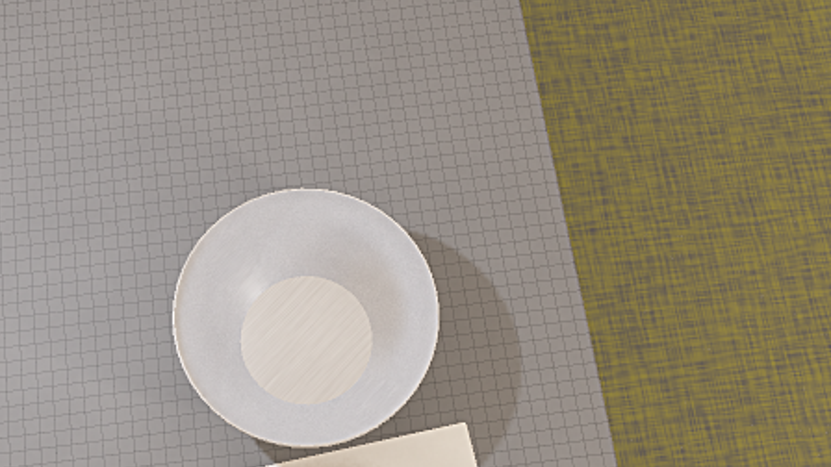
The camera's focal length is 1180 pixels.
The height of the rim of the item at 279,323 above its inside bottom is 9.0 cm.
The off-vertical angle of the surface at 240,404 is 36 deg.
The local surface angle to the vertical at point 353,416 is 37 deg.
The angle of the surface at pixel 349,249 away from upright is 37 deg.
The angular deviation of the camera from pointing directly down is 20 deg.
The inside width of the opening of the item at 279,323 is 21.3 cm.
